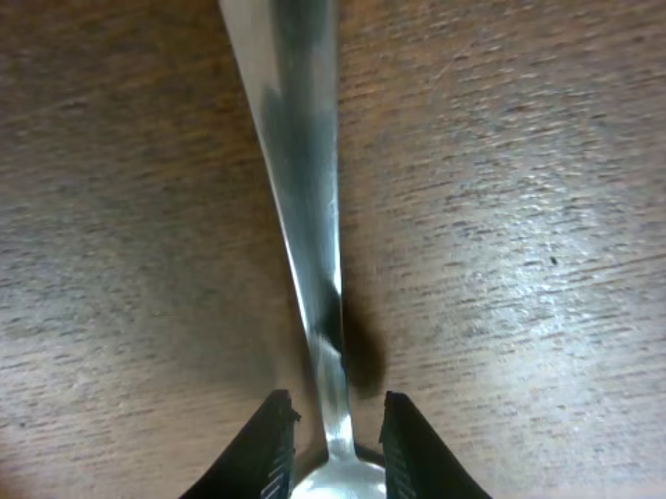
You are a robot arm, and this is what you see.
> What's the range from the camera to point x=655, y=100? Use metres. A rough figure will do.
It's about 0.07 metres away.
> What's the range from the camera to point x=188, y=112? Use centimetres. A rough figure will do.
It's about 7 centimetres away.
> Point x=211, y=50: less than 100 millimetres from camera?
Yes
